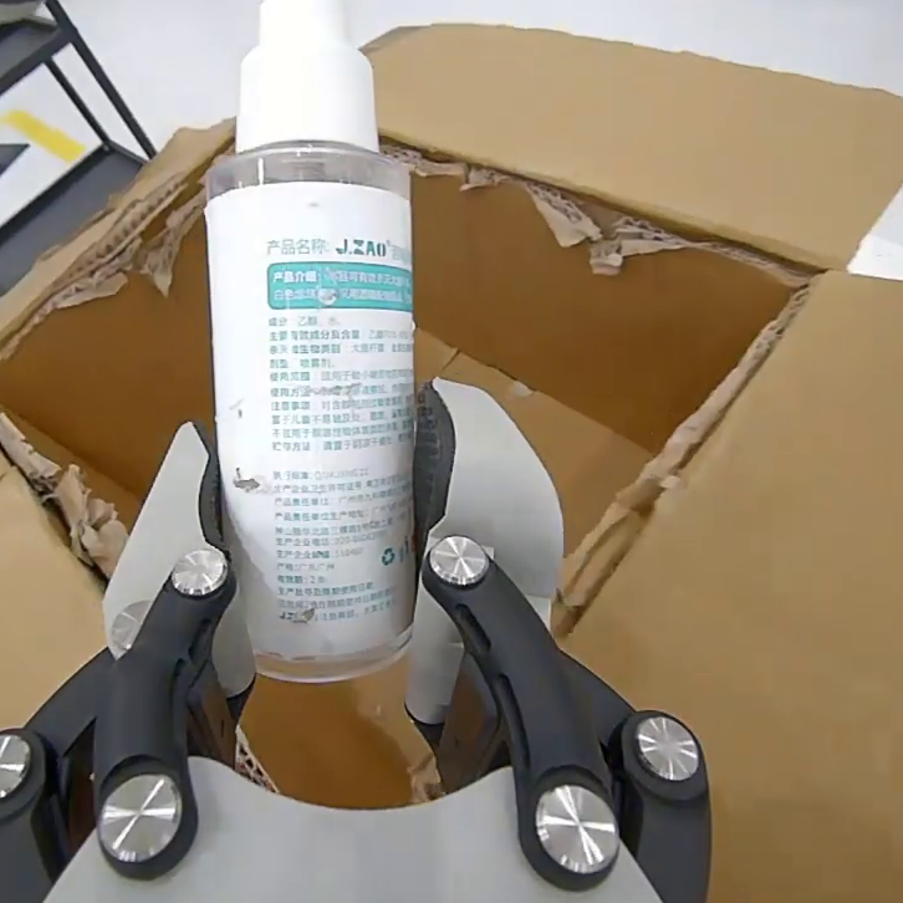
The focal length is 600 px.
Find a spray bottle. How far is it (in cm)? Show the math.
Pixel: (316, 336)
Edge pixels: (211, 309), (413, 303)
Apparent size = √((413 − 211)² + (309 − 303)²) = 202 px
Physical size ≈ 3.5 cm
Depth = focal length × physical size ÷ apparent size = 600 × 3.5 ÷ 202 = 10.4 cm
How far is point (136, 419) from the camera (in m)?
0.378
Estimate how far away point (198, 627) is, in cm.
7.7
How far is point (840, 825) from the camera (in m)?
0.107
